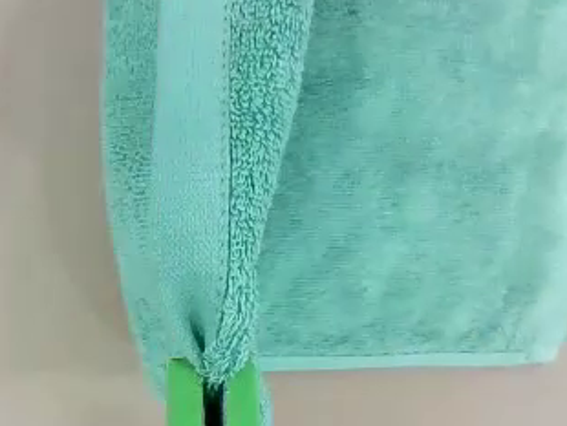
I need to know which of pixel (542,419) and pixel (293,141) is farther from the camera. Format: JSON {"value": "pixel (542,419)"}
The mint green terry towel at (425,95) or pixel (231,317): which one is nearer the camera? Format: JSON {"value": "pixel (231,317)"}
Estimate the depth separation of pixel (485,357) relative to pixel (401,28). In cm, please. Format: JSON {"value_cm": 4}
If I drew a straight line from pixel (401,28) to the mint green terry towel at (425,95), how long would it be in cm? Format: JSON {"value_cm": 3}
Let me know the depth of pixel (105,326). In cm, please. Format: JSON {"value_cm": 26}
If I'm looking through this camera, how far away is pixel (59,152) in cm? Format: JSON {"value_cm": 24}
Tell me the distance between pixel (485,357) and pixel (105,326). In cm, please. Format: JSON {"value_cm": 17}
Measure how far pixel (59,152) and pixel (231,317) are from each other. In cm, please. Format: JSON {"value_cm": 14}
